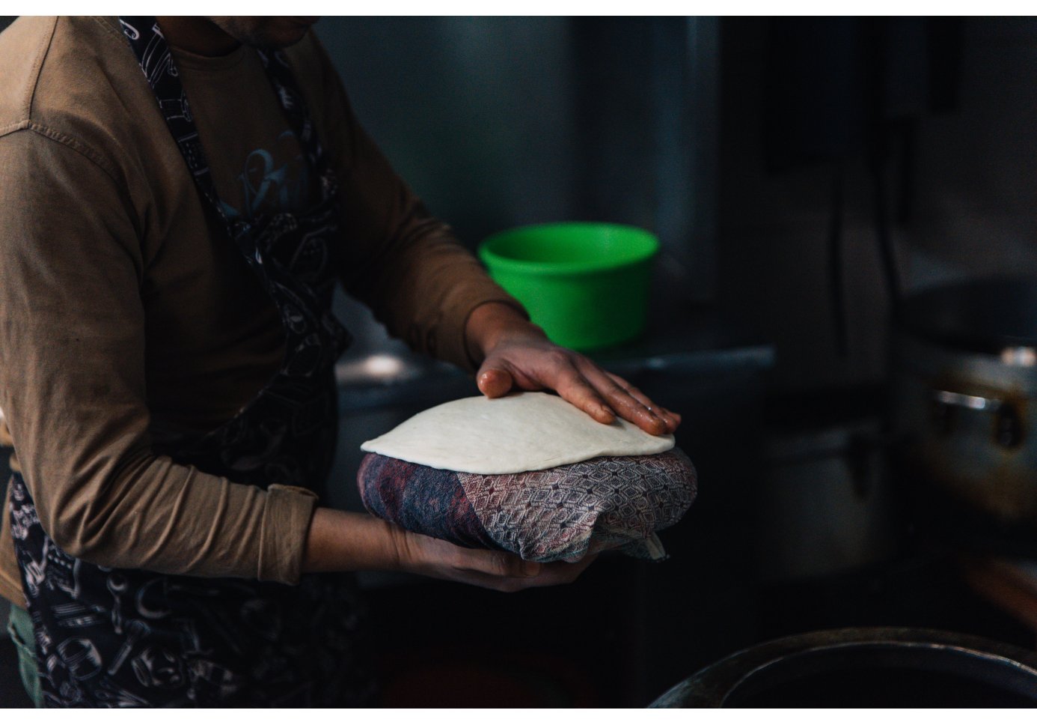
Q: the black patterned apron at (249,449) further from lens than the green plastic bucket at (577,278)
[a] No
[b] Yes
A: [a]
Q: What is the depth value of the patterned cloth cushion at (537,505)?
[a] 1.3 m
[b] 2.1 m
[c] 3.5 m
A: [a]
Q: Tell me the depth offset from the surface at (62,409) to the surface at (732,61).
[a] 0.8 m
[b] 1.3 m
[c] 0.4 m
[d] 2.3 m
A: [b]
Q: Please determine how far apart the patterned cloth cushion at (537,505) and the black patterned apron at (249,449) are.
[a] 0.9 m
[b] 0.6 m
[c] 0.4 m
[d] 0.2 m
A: [c]
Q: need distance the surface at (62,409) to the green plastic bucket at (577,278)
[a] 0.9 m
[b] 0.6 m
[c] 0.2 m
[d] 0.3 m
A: [a]
